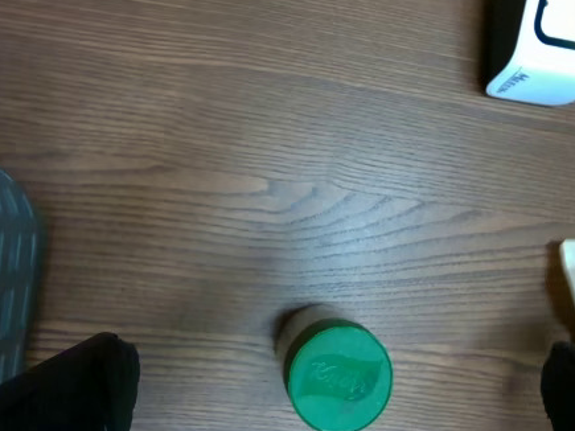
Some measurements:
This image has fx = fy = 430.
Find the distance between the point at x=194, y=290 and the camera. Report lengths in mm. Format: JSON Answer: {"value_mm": 336}
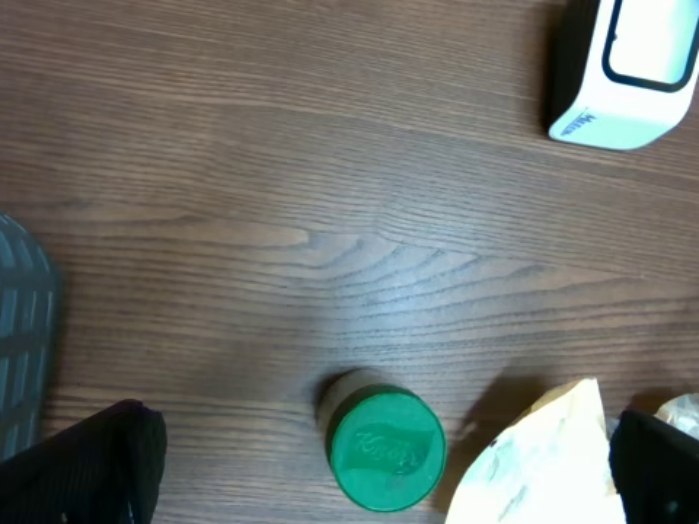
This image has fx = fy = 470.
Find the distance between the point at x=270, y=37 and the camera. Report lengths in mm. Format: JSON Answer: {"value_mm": 353}
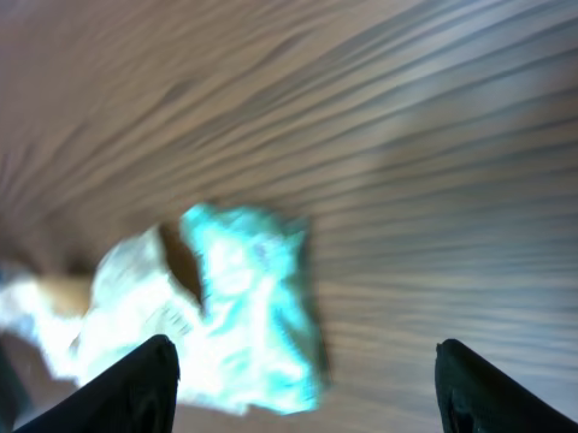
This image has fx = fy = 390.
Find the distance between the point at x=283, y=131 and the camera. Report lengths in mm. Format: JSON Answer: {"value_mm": 192}
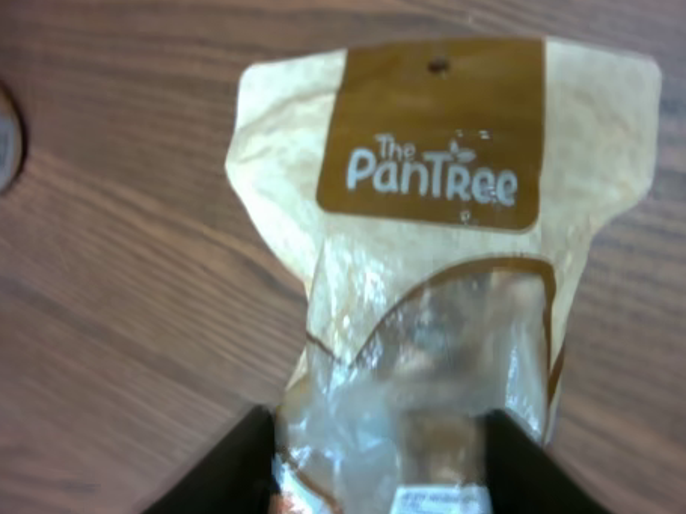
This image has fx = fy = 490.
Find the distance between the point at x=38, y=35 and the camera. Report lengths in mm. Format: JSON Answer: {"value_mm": 255}
